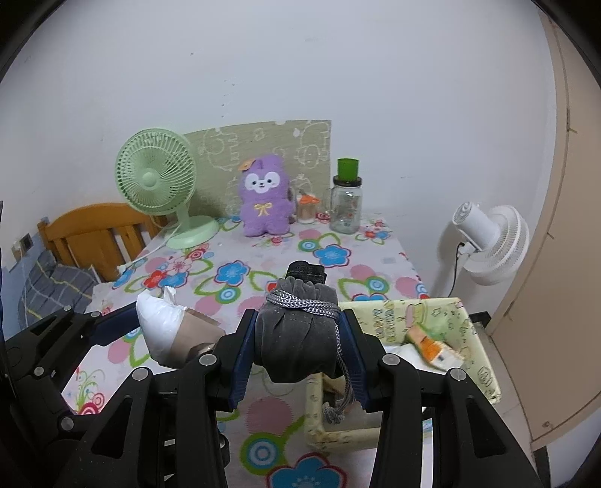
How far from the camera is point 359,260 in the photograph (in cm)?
49.0

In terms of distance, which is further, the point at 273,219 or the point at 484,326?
the point at 484,326

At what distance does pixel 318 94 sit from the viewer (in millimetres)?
512

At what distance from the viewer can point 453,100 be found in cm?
47.4

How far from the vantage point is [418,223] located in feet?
2.386

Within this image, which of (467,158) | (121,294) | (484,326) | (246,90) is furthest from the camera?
(484,326)

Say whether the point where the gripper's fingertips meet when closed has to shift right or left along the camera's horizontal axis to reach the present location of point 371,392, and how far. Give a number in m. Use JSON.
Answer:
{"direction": "right", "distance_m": 0.023}

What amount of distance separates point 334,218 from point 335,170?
165mm

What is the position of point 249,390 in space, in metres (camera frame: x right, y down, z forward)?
(-0.064, 0.175, 0.263)

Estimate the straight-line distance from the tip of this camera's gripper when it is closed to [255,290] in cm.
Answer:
30.8

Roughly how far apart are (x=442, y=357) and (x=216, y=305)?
362mm

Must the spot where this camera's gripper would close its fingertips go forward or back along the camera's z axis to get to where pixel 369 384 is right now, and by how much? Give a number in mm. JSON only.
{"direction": "back", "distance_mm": 61}

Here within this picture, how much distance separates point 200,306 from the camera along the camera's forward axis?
15.40 inches

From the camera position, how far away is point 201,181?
64.8 centimetres

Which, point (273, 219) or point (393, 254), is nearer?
point (393, 254)

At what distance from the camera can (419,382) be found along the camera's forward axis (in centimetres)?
6.2

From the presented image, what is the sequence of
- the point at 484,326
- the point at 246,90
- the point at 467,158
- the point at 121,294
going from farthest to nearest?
the point at 484,326
the point at 467,158
the point at 246,90
the point at 121,294

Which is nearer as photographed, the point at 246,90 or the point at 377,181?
the point at 246,90

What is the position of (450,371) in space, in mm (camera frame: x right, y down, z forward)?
(57, 43, 65)

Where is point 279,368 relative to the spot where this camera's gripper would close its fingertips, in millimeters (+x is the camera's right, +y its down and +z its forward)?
(-11, 18, -25)

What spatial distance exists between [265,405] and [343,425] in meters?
0.100

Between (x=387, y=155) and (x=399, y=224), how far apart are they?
0.789 ft

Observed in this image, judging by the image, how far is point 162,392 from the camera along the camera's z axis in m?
0.061

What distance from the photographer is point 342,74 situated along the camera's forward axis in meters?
0.473

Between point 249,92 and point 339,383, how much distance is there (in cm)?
67.5

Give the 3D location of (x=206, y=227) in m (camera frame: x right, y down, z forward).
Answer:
(-0.260, -0.084, 0.613)

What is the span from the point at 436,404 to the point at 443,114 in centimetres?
77.5
